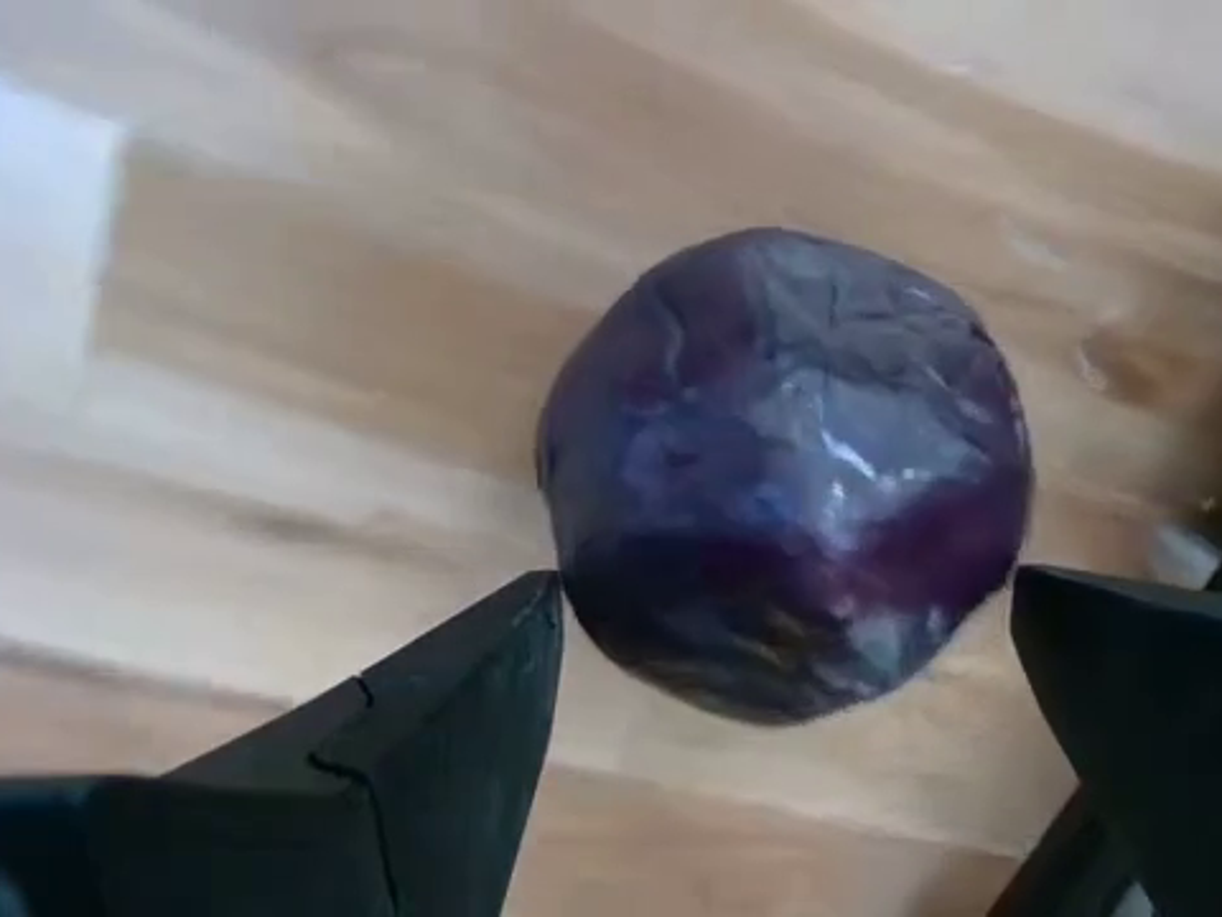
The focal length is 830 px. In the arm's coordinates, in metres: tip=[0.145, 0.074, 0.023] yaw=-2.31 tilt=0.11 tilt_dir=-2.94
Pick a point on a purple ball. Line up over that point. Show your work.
Purple ball: at (777, 472)
Where the gripper would land: (790, 601)
Gap right in the image ≈ -0.005 m
Gap up in the image ≈ 0.024 m
Image right, in the arm's axes = (cos(yaw), sin(yaw)) = (cos(-2.31), sin(-2.31)) = (-0.674, -0.739)
Image up, in the arm's axes = (-sin(yaw), cos(yaw)) = (0.739, -0.674)
Move = gap right * image right + gap up * image up = -0.005 * (-0.674, -0.739) + 0.024 * (0.739, -0.674) = (0.021, -0.012) m
Goal = tip + move = (0.145, 0.074) + (0.021, -0.012) = (0.166, 0.062) m
Distance to move = sqrt(0.021^2 + (-0.012)^2) = 0.024 m
Lined up to begin with (within 0.02 m)? 0.024 >= 0.02, so no
